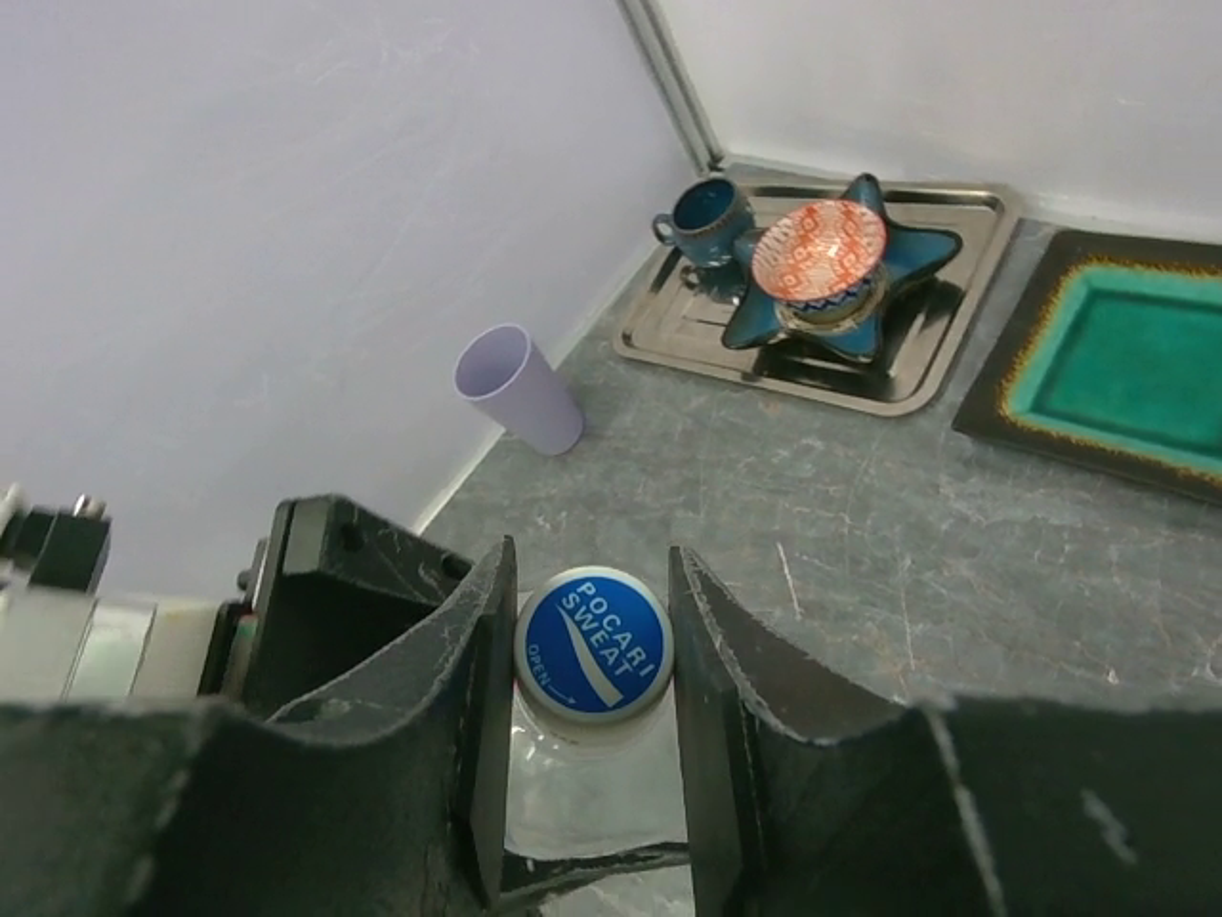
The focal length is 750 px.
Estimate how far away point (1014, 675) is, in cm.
48.4
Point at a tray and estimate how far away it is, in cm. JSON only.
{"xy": [1100, 377], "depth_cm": 54.4}
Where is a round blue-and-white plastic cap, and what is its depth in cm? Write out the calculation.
Position in the image: (592, 639)
Edge pixels: (593, 566), (593, 725)
Size in the image = 725 - 566 = 159 px
Real size ~ 2.7 cm
Distance from the camera = focal length * real size / size in the image = 750 * 2.7 / 159 = 12.7 cm
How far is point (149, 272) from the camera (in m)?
0.610
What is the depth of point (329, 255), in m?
0.701
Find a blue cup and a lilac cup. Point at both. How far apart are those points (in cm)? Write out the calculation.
Blue cup: at (711, 214), depth ~ 79.5 cm
Lilac cup: at (503, 373), depth ~ 73.6 cm
Offset across the image ~ 27.7 cm
Depth offset = 79.5 - 73.6 = 5.9 cm
Total distance = sqrt(offset across the image**2 + depth offset**2) = sqrt(27.7**2 + 5.9**2) = 28.3 cm
